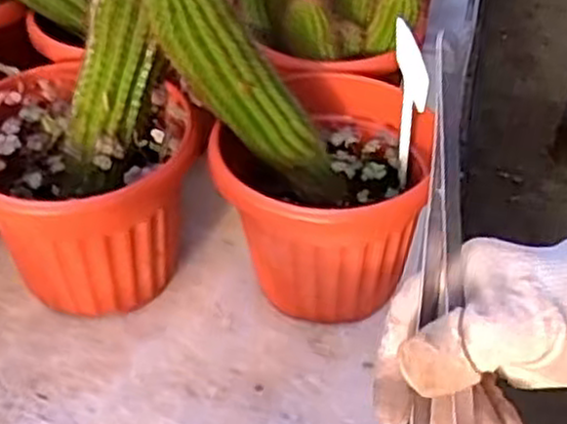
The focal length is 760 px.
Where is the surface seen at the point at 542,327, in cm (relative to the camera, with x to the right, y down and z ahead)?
(10.2, 4.6, 29.3)

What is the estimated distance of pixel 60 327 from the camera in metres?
0.693

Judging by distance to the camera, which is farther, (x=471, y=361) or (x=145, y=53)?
(x=145, y=53)

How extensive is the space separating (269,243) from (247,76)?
5.15 inches

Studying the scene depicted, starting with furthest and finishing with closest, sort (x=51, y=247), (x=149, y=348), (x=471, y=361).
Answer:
1. (x=149, y=348)
2. (x=51, y=247)
3. (x=471, y=361)

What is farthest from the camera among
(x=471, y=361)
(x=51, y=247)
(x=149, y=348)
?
(x=149, y=348)

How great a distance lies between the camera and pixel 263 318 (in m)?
0.691

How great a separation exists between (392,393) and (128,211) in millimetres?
339

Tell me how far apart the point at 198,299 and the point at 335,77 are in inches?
9.30

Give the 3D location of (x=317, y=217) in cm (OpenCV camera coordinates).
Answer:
(2.5, 0.4, 55.2)

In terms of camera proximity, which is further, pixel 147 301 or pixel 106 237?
pixel 147 301

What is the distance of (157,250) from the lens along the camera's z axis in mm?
665

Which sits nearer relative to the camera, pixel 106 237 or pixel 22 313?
pixel 106 237

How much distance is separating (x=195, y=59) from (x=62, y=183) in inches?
6.15

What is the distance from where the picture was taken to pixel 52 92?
66.1 centimetres

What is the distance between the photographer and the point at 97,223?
594mm

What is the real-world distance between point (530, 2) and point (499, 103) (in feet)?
2.010

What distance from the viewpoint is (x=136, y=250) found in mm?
644

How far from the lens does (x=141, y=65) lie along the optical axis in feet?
2.094

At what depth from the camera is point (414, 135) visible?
64.2 centimetres

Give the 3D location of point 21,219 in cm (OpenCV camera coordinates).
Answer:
(-18.5, 0.5, 57.5)

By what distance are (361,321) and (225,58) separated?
26.0 cm

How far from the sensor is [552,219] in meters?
1.483
